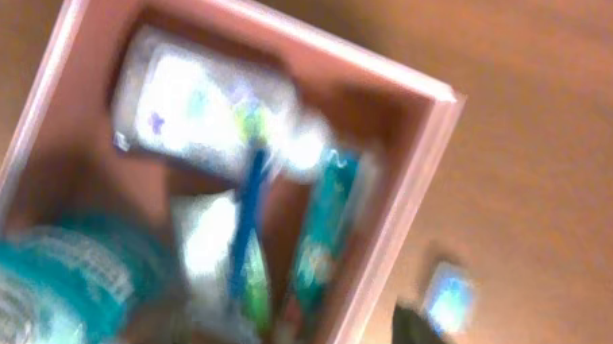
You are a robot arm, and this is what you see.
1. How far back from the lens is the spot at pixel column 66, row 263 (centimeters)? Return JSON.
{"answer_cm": 19.9}
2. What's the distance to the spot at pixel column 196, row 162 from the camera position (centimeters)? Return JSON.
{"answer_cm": 25.7}
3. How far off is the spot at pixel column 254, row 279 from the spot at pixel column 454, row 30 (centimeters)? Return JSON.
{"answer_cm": 21.3}
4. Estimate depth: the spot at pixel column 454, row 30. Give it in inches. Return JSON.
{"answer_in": 12.0}
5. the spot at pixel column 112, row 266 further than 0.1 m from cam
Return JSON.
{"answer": true}
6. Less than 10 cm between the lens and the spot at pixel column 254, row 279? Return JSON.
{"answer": false}
